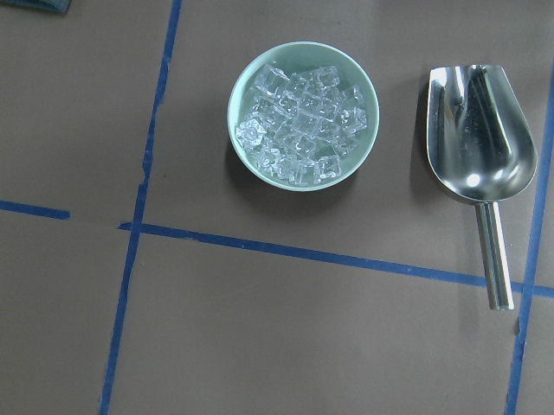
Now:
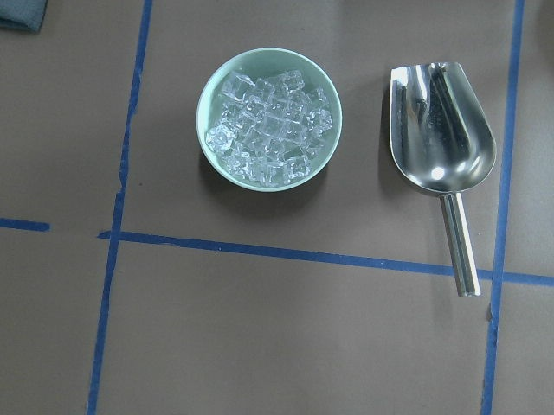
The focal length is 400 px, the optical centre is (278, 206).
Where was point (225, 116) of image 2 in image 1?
[256, 110]
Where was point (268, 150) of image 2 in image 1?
[299, 148]
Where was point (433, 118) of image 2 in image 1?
[470, 123]
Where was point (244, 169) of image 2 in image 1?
[273, 166]
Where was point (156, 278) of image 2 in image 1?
[176, 273]
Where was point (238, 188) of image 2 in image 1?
[266, 186]
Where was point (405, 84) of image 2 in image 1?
[444, 85]
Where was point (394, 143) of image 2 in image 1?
[430, 146]
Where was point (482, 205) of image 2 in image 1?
[516, 215]
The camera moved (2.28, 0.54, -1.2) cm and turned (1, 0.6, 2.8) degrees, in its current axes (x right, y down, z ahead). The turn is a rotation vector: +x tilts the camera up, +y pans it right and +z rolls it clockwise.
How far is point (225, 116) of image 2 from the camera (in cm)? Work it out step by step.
In image 1: (256, 110)
Lens distortion: small
Without the rotation = (256, 110) rotated by (-1, -0.6, -2.8) degrees = (247, 119)
Disparity in x = 247 - 225 = 22 px
Pixels from centre = 247 - 278 = -31 px
Depth = (focal length * move right - pixels from centre * move ahead) / disparity = (400 * 2.28 - (-31) * (-1.2)) / 22 = (912 - 37.2) / 22 = 874.8 / 22 = 39.8 cm
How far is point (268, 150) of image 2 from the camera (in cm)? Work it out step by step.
In image 1: (299, 148)
Lens distortion: small
Without the rotation = (299, 148) rotated by (-1, -0.6, -2.8) degrees = (292, 154)
Disparity in x = 292 - 268 = 24 px
Pixels from centre = 292 - 278 = 14 px
Depth = (focal length * move right - pixels from centre * move ahead) / disparity = (400 * 2.28 - 14 * (-1.2)) / 24 = (912 - (-16.8)) / 24 = 928.8 / 24 = 38.7 cm
